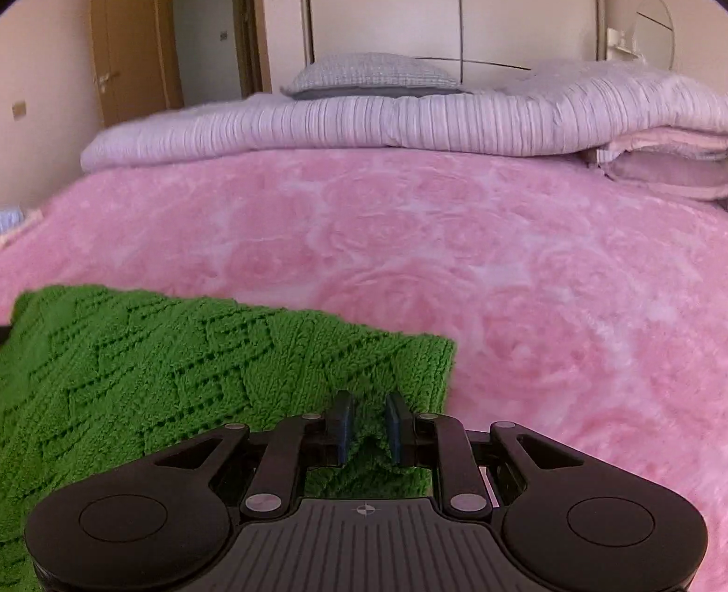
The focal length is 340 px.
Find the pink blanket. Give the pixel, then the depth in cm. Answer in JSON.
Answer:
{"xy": [506, 274], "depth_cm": 26.7}

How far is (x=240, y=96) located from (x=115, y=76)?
5.292ft

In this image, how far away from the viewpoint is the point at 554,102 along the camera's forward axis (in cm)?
49.8

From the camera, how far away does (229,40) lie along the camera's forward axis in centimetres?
240.7

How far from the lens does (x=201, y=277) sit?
0.291 meters

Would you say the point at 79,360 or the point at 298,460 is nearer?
the point at 298,460

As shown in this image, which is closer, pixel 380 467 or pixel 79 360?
pixel 380 467

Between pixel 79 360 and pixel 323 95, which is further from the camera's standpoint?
pixel 323 95

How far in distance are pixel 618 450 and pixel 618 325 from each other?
113 millimetres

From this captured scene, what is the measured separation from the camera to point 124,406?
128 millimetres

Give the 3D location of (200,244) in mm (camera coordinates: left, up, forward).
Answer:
(179, 60, 356)

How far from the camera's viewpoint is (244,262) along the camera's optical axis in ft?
1.009

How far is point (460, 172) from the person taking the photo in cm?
50.3

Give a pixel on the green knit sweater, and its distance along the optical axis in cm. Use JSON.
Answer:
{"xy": [178, 368], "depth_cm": 14.1}

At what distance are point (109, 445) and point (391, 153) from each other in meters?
0.607

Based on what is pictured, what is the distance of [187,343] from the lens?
150mm

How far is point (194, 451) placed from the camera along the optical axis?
73 millimetres

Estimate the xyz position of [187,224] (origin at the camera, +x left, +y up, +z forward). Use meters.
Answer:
(0.228, 0.096, 0.410)

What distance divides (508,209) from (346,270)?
230 millimetres
